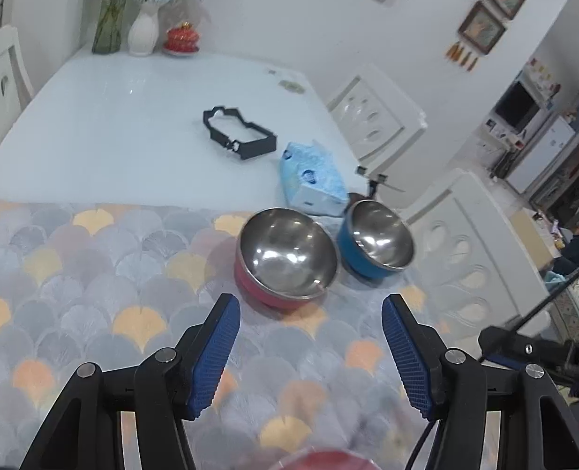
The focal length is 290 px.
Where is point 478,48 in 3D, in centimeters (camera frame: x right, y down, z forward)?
(84.8, -84.8, 89.0)

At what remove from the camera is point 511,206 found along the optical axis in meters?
3.478

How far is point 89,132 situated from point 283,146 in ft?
1.278

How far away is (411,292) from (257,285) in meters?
0.274

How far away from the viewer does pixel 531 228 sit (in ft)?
7.214

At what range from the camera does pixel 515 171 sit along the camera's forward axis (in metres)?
3.717

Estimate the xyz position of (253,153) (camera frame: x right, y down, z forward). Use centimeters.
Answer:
(-6.6, -14.7, 50.4)

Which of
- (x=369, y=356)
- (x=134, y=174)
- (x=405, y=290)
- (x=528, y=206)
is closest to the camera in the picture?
(x=369, y=356)

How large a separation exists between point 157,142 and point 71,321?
0.336 metres

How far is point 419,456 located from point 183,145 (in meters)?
0.602

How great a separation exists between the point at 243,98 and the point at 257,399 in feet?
2.104

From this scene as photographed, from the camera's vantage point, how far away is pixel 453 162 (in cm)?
320.4

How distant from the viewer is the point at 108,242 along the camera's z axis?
0.299 metres

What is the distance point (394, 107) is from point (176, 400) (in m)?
0.782

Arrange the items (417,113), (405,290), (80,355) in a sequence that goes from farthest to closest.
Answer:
1. (417,113)
2. (405,290)
3. (80,355)

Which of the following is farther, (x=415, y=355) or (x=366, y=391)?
(x=366, y=391)

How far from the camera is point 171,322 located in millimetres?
280

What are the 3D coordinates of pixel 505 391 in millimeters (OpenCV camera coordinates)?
(63, 48, 58)

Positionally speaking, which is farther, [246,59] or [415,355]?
[246,59]

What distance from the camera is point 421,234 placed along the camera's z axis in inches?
22.50

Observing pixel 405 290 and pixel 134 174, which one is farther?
pixel 405 290

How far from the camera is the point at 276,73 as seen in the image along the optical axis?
83.9cm

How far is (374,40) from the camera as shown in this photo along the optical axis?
85.3cm
